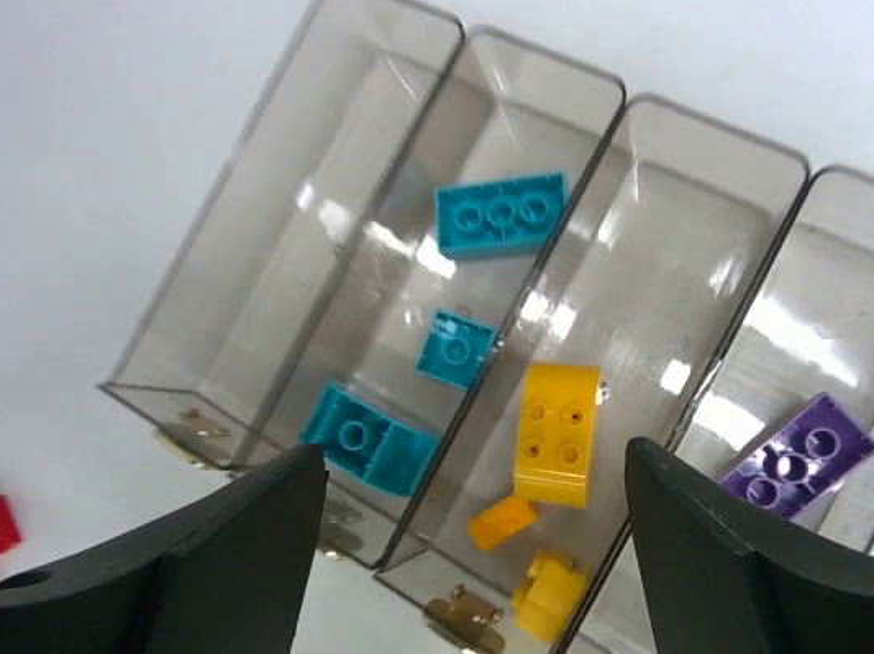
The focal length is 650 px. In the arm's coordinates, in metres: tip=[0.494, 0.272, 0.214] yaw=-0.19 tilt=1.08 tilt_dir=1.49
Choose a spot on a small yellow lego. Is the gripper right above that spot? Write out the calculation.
Small yellow lego: at (556, 418)
Where the gripper would land: (547, 472)
Error right in the image ≈ 0.005 m
Error up in the image ≈ 0.022 m
Image right, in the arm's axes = (cos(yaw), sin(yaw)) = (cos(-0.19), sin(-0.19)) = (0.982, -0.189)
Image up, in the arm's axes = (-sin(yaw), cos(yaw)) = (0.189, 0.982)
Move = error right × image right + error up × image up = 0.005 × (0.982, -0.189) + 0.022 × (0.189, 0.982) = (0.009, 0.021) m
Target = tip + move = (0.494, 0.272) + (0.009, 0.021) = (0.503, 0.293) m
Distance to move = √(0.009² + 0.021²) = 0.023 m
Lined up (within 0.02 m)? 0.023 ≥ 0.02, so no
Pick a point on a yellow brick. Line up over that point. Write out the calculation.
Yellow brick: at (514, 513)
Where the gripper would land: (547, 472)
Error right in the image ≈ -0.020 m
Error up in the image ≈ -0.018 m
Image right, in the arm's axes = (cos(yaw), sin(yaw)) = (cos(-0.19), sin(-0.19)) = (0.982, -0.189)
Image up, in the arm's axes = (-sin(yaw), cos(yaw)) = (0.189, 0.982)
Move = error right × image right + error up × image up = -0.020 × (0.982, -0.189) + (-0.018) × (0.189, 0.982) = (-0.023, -0.014) m
Target = tip + move = (0.494, 0.272) + (-0.023, -0.014) = (0.471, 0.258) m
Distance to move = √((-0.023)² + (-0.014)²) = 0.027 m
Lined up before the move (within 0.02 m)? 0.027 ≥ 0.02, so no
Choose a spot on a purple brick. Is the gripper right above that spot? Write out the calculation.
Purple brick: at (819, 446)
Where the gripper would land: (547, 472)
Error right in the image ≈ 0.112 m
Error up in the image ≈ 0.009 m
Image right, in the arm's axes = (cos(yaw), sin(yaw)) = (cos(-0.19), sin(-0.19)) = (0.982, -0.189)
Image up, in the arm's axes = (-sin(yaw), cos(yaw)) = (0.189, 0.982)
Move = error right × image right + error up × image up = 0.112 × (0.982, -0.189) + 0.009 × (0.189, 0.982) = (0.112, -0.012) m
Target = tip + move = (0.494, 0.272) + (0.112, -0.012) = (0.606, 0.260) m
Distance to move = √(0.112² + (-0.012)²) = 0.113 m
Lined up (within 0.02 m)? 0.113 ≥ 0.02, so no
